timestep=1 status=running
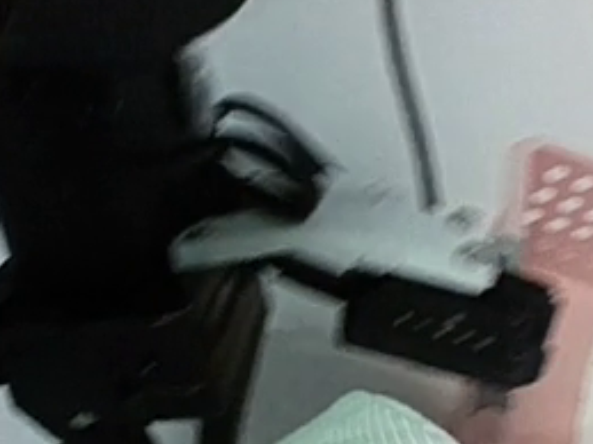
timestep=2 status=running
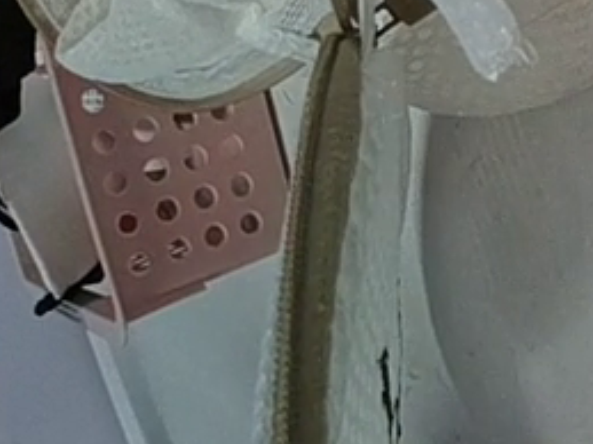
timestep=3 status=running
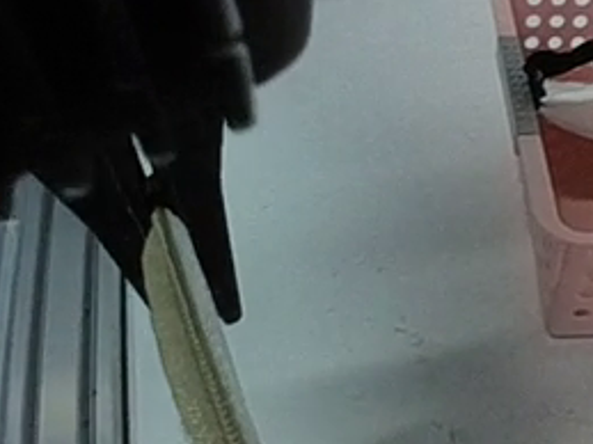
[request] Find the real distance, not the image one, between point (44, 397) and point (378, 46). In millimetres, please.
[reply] 329 mm
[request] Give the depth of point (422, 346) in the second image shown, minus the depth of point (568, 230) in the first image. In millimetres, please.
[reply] -121 mm
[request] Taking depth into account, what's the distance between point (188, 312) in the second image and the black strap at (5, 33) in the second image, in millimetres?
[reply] 247 mm
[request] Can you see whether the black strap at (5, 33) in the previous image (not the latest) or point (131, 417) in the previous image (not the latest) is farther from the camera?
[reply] Point (131, 417) in the previous image (not the latest)
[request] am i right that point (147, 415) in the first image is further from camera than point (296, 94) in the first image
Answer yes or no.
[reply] No
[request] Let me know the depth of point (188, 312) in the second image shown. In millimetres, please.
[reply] 464 mm
